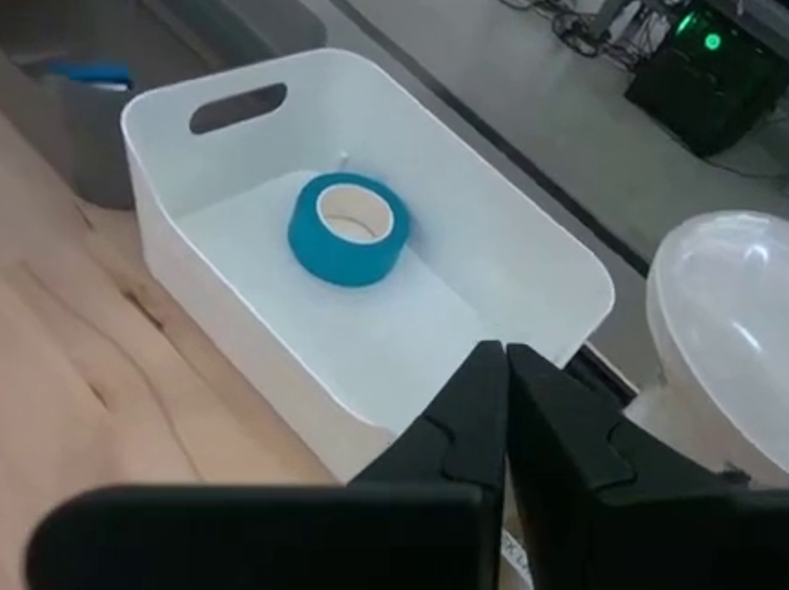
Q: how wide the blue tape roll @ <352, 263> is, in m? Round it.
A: 0.06 m wide.
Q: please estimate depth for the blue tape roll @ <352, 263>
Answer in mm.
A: The blue tape roll @ <352, 263> sits about 306 mm away.
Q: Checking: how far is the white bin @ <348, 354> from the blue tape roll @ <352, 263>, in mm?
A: Somewhere around 47 mm.
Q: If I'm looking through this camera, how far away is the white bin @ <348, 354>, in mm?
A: It's roughly 294 mm from the lens.
